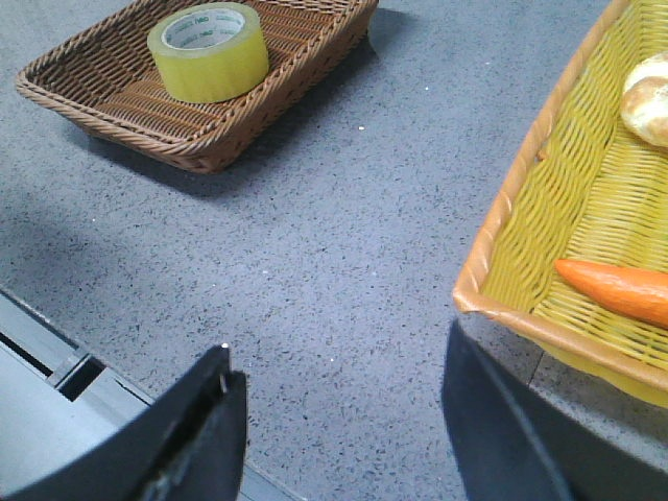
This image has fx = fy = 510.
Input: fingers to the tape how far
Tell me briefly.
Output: The gap is 43.1cm.
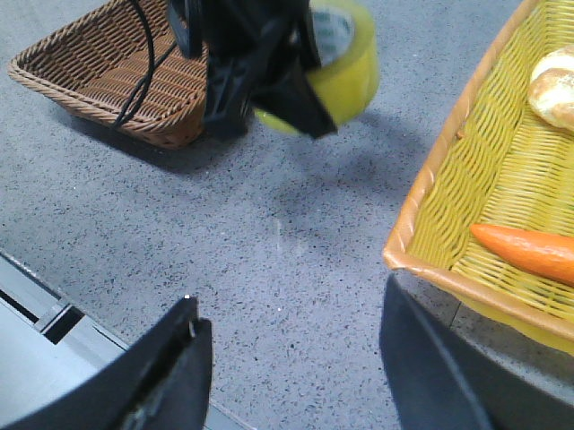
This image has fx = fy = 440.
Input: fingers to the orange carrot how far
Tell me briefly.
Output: The gap is 24.4cm.
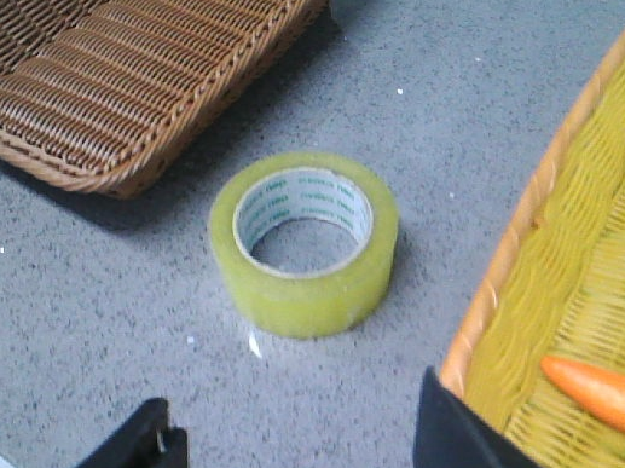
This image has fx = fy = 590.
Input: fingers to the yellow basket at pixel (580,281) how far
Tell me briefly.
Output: The gap is 29.2cm.
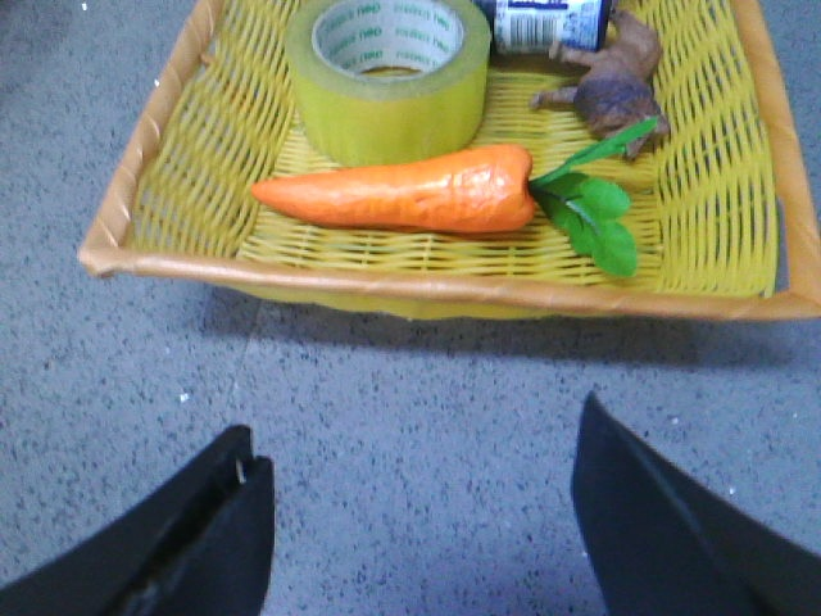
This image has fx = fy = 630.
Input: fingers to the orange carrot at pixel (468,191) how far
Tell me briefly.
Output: The gap is 19.8cm.
